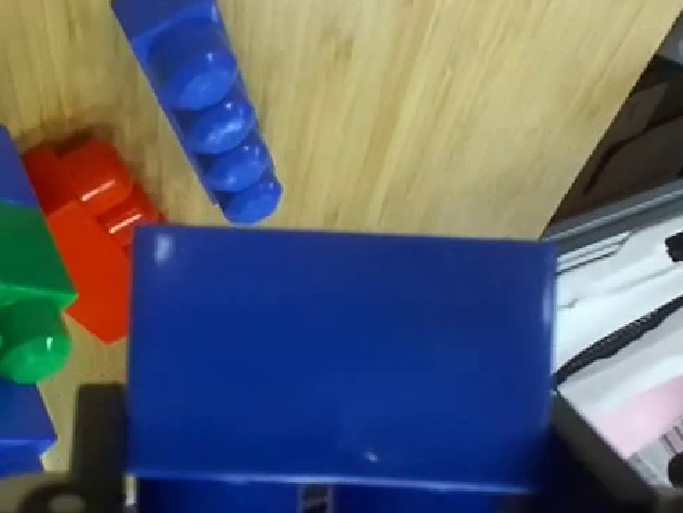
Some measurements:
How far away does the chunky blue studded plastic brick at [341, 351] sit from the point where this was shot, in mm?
144mm

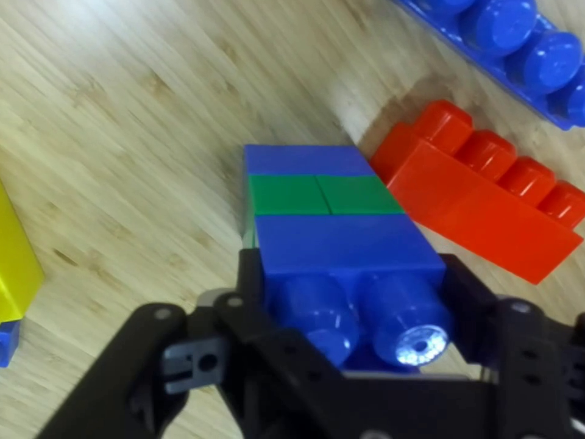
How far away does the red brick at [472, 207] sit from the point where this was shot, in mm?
249mm

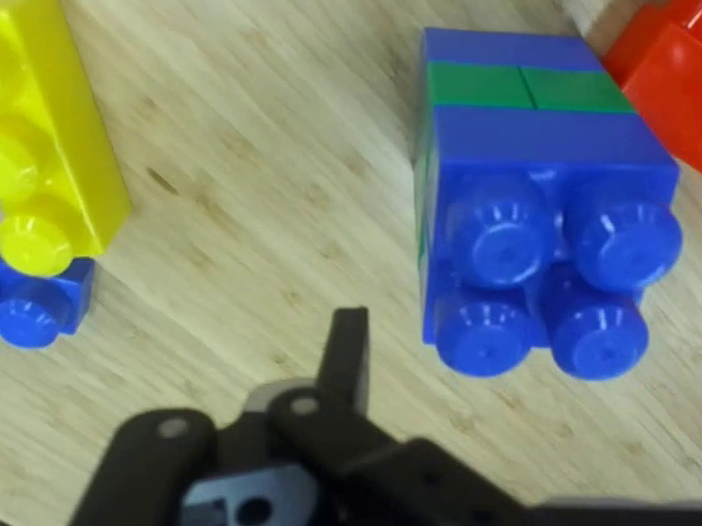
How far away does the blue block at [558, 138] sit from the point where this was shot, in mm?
194mm

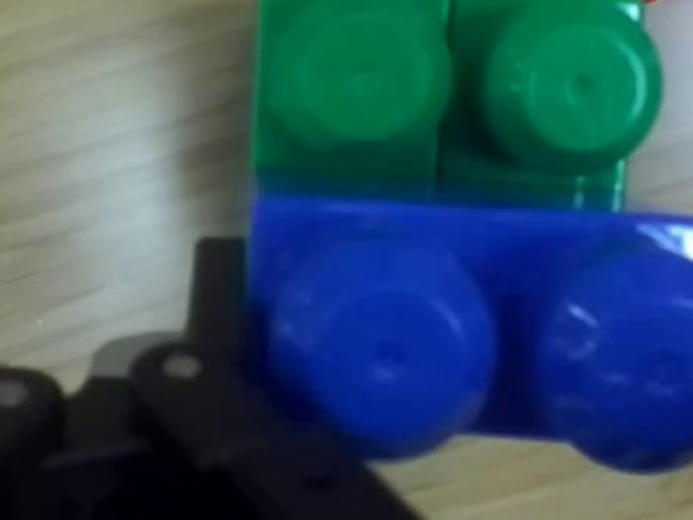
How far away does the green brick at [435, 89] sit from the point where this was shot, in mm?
164mm

